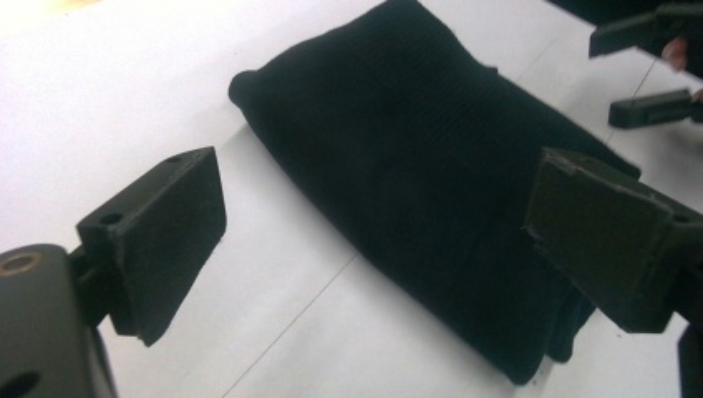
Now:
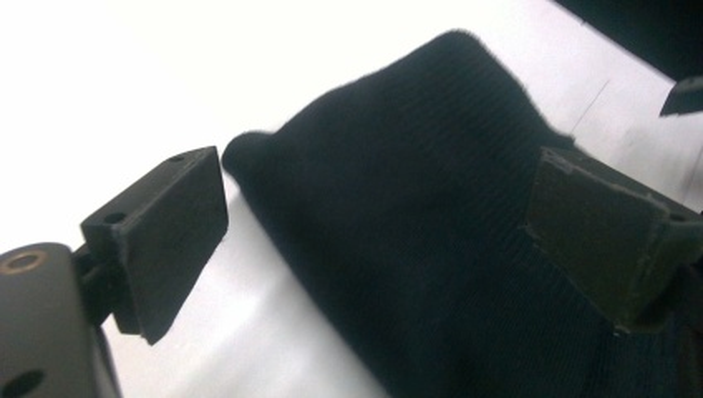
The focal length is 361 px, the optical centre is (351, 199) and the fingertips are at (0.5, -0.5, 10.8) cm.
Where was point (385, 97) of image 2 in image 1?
[347, 45]
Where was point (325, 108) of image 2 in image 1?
[301, 53]
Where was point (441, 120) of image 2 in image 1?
[390, 58]
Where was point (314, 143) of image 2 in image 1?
[293, 76]
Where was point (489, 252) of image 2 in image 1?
[426, 144]
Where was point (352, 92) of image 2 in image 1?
[322, 41]
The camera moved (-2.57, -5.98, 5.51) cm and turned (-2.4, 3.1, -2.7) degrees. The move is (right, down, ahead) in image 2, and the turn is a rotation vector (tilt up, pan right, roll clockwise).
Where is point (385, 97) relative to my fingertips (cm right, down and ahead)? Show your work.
Match in image 1: (347, 45)
Lens distortion: small
Without the rotation = (347, 45) rotated by (2.4, -3.1, 2.7) degrees = (335, 26)
Parallax in y = 26 - 97 = -71 px
Pixels from centre = 26 - 199 = -173 px
Depth = (focal length * move down - pixels from centre * move ahead) / parallax = (361 * (-5.98) - (-173) * 5.51) / (-71) = (-2158.78 - (-953.23)) / (-71) = -1205.55 / (-71) = 17.0 cm
Right of the camera = (x - centre x) * depth / focal length = (385 - 351) * 17.0 / 361 = 1.6 cm
Down from the camera = (y - centre y) * depth / focal length = (97 - 199) * 17.0 / 361 = -4.8 cm
From the fingertips = (right, down, depth) - fingertips = (1.6, -4.8, 17.0) - (0.5, -0.5, 10.8) = (1.1, -4.3, 6.2) cm
Would the fingertips close on that exact spot? no
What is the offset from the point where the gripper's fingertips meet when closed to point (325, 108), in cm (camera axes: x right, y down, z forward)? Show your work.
Match in image 1: (301, 53)
Lens distortion: small
Without the rotation = (301, 53) rotated by (2.4, -3.1, 2.7) degrees = (287, 31)
Parallax in y = 31 - 108 = -77 px
Pixels from centre = 31 - 199 = -168 px
Depth = (focal length * move down - pixels from centre * move ahead) / parallax = (361 * (-5.98) - (-168) * 5.51) / (-77) = (-2158.78 - (-925.68)) / (-77) = -1233.1 / (-77) = 16.0 cm
Right of the camera = (x - centre x) * depth / focal length = (325 - 351) * 16.0 / 361 = -1.2 cm
Down from the camera = (y - centre y) * depth / focal length = (108 - 199) * 16.0 / 361 = -4.0 cm
From the fingertips = (right, down, depth) - fingertips = (-1.2, -4.0, 16.0) - (0.5, -0.5, 10.8) = (-1.7, -3.5, 5.2) cm
Would the fingertips close on that exact spot? no
